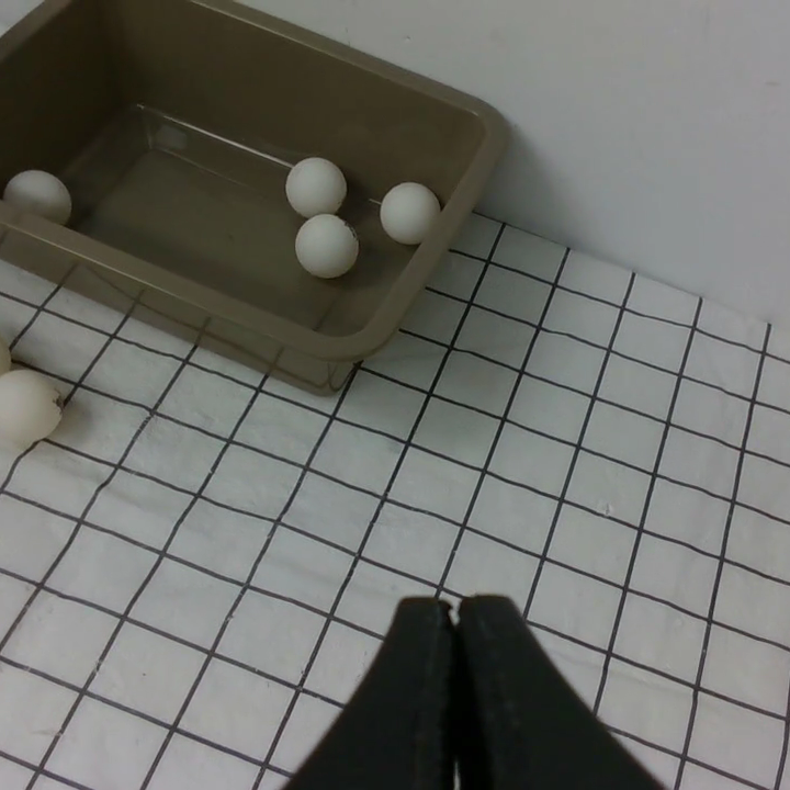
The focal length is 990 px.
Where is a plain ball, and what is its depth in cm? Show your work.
Pixel: (407, 204)
Edge pixels: (392, 238), (423, 185)
Size in pixels = √((423 − 392)² + (238 − 185)²) = 61 px
True size ≈ 4.0 cm
Distance from the camera = focal length × true size ÷ size in pixels = 990 × 4.0 ÷ 61 = 64.9 cm
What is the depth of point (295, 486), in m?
0.568
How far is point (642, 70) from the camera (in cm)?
57.6
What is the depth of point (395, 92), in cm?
63.8
